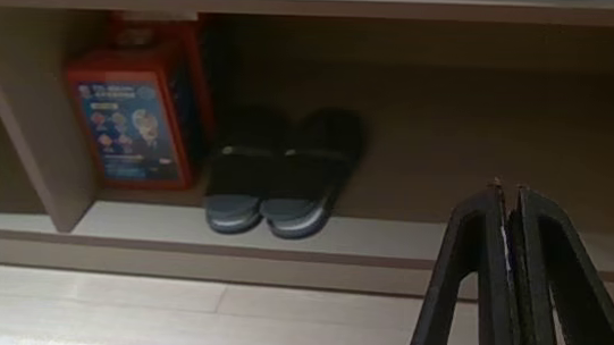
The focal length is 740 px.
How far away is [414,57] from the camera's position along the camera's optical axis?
4.376ft

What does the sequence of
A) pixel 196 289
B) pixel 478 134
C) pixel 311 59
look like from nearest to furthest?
pixel 196 289
pixel 478 134
pixel 311 59

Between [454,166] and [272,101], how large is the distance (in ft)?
1.165

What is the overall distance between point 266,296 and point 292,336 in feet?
0.280

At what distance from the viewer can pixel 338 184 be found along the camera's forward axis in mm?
1072

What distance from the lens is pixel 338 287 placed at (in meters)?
1.020

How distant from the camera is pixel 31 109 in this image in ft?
3.318

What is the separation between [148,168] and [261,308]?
0.875 ft

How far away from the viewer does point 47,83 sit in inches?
40.75

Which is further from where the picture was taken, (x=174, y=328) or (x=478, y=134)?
(x=478, y=134)

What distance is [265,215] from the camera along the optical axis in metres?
1.033

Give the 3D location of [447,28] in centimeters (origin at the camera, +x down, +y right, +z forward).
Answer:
(-24.5, 24.4, 126.9)

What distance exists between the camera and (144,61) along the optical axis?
1.051 meters

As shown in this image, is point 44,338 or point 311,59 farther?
point 311,59

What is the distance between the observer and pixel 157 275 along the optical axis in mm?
1094

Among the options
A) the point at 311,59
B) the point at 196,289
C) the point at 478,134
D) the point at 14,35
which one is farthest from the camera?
the point at 311,59

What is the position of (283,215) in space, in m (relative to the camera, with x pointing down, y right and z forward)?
(0.058, -0.028, 1.024)

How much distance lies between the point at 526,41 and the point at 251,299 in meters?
0.640

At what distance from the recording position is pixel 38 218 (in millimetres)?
1129

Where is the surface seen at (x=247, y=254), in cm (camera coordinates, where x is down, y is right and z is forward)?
(11.2, -7.5, 102.4)

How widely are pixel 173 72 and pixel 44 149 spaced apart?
19.3 centimetres

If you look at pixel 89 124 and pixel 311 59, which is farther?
pixel 311 59

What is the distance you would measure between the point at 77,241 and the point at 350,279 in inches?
15.12
